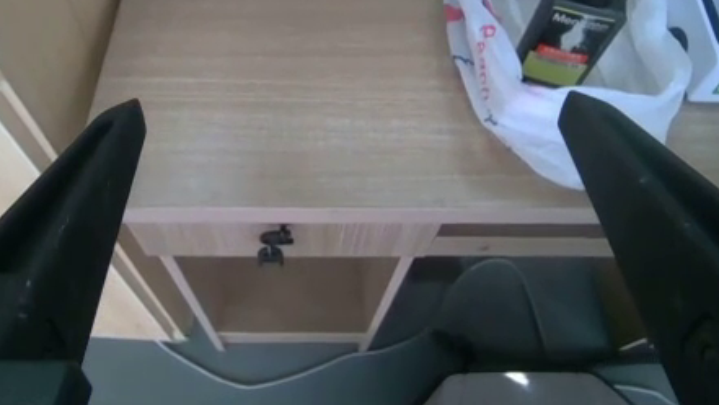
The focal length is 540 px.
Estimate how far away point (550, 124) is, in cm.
38.7
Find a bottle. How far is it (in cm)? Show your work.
Location: (577, 23)
Edge pixels: (542, 0), (613, 36)
Size in pixels = sqrt((613 - 542)^2 + (36 - 0)^2) = 80 px
True size ≈ 6.4 cm
Distance from the camera = focal length * true size / size in pixels = 540 * 6.4 / 80 = 43.2 cm
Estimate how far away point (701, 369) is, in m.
0.084
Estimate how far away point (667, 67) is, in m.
0.429
